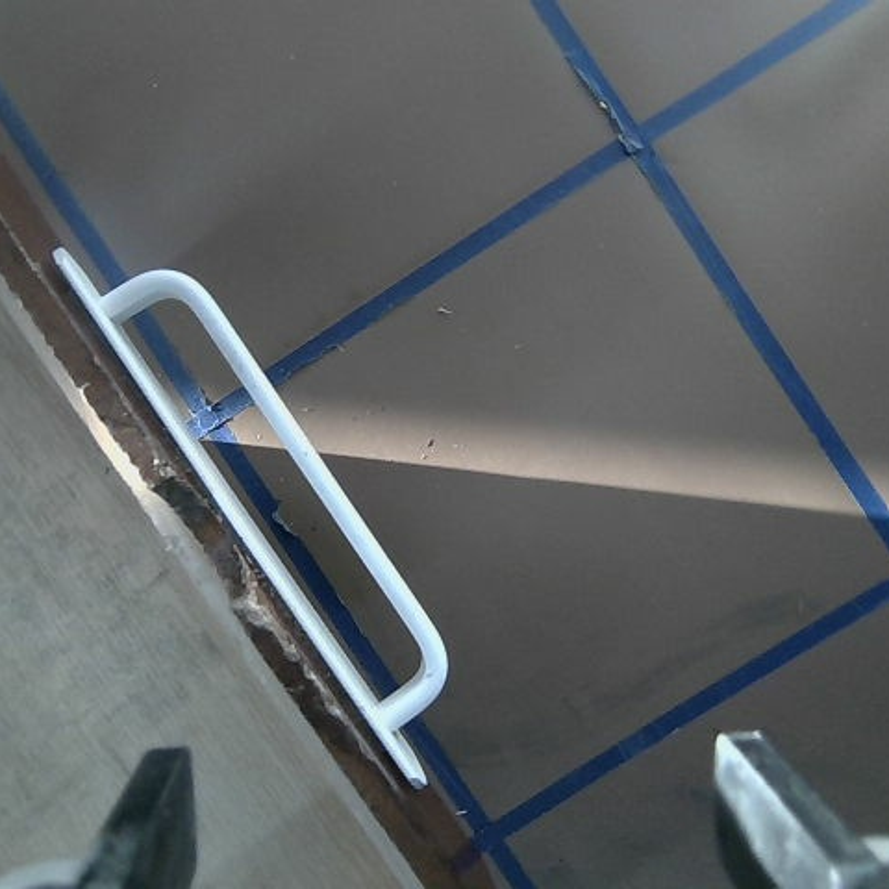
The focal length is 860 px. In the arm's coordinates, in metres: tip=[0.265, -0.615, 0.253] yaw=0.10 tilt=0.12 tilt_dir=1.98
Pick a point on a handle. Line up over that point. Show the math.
Handle: pixel (317, 475)
Where the gripper would land: (440, 631)
Gap right in the picture ~ -0.037 m
Gap up in the picture ~ 0.051 m
Picture right, in the arm's axes = (cos(yaw), sin(yaw)) = (cos(0.10), sin(0.10)) = (0.995, 0.100)
Picture up, in the arm's axes = (-sin(yaw), cos(yaw)) = (-0.100, 0.995)
Move = gap right * picture right + gap up * picture up = -0.037 * (0.995, 0.100) + 0.051 * (-0.100, 0.995) = (-0.042, 0.047) m
Goal = tip + move = (0.265, -0.615) + (-0.042, 0.047) = (0.223, -0.568) m
Length of the move = sqrt((-0.042)**2 + 0.047**2) = 0.063 m
Lined up before the move (within 0.02 m)? 0.063 >= 0.02, so no
